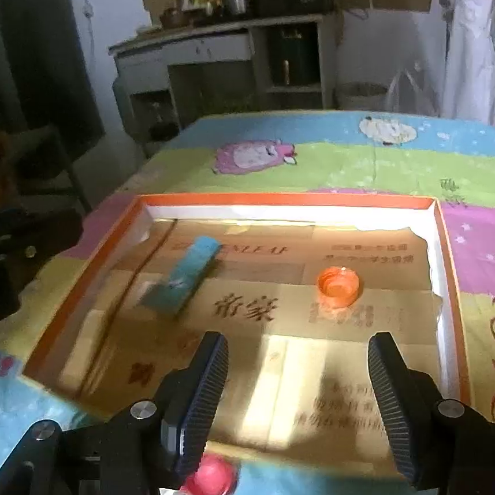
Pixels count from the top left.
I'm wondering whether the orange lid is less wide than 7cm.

yes

